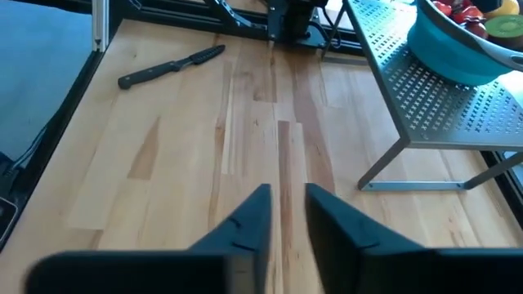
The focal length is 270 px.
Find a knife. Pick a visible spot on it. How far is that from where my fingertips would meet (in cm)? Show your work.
Where the fingertips would meet: at (292, 192), depth ≈ 10.9 cm
Knife: at (155, 72), depth ≈ 46.1 cm
Forward = object depth − fingertip depth = 46.1 − 10.9 = 35.2 cm
Right of the fingertips ≈ -20.5 cm
Down from the fingertips ≈ -15.0 cm
Total distance = √(forward² + right² + down²) = √(35.2² + (-20.5)² + (-15.0)²) = 43.4 cm
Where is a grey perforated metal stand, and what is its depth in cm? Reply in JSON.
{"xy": [449, 115], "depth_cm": 34.5}
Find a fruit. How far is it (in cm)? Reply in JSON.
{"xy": [458, 15], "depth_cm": 35.7}
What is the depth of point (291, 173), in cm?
41.2
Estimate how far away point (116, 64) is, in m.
0.466
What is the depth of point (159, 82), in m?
0.461
